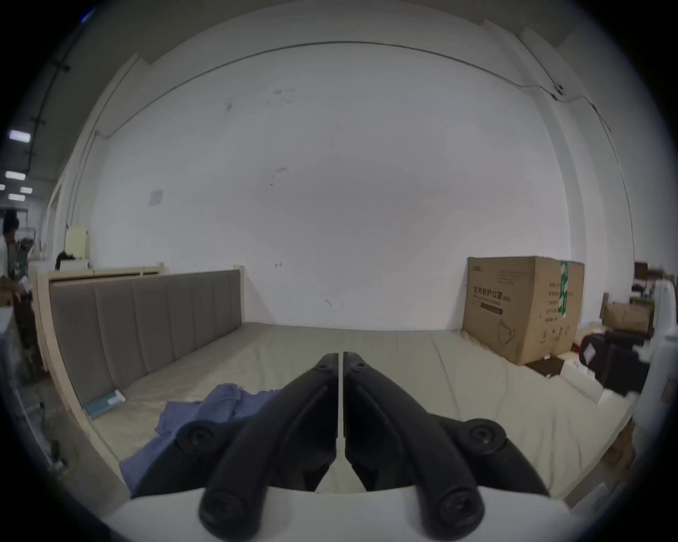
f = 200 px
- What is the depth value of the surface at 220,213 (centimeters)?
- Around 127 cm.
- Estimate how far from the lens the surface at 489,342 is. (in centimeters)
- The surface at 489,342 sits about 86 cm away.
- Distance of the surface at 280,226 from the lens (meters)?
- Maybe 1.24 m.
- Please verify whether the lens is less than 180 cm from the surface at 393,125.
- Yes
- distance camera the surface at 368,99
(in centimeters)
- Looks like 116 cm.
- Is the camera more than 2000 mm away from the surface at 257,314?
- No
